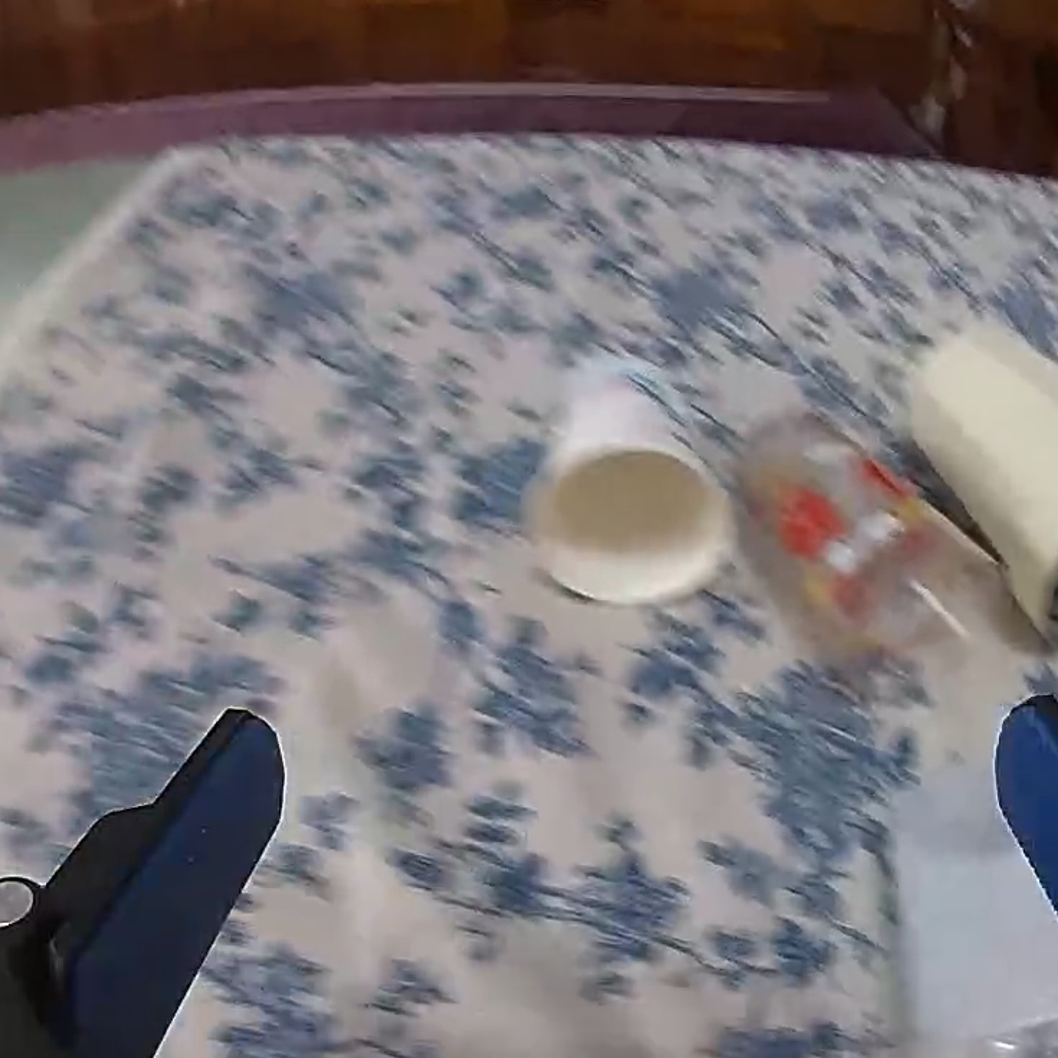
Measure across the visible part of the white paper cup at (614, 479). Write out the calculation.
Actual size: about 6.9 cm
Edge pixels: (548, 458), (731, 518)
Size in pixels = sqrt((731 - 548)^2 + (518 - 458)^2) = 193 px
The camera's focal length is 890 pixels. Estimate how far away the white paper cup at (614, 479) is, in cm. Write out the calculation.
Distance = focal length * actual size / size in pixels = 890 * 6.9 / 193 = 31.8 cm
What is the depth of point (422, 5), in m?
1.206
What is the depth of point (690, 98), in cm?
123.5
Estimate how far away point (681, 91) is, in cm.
125.7
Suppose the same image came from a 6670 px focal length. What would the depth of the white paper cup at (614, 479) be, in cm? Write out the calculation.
Distance = focal length * actual size / size in pixels = 6670 * 6.9 / 193 = 238.5 cm
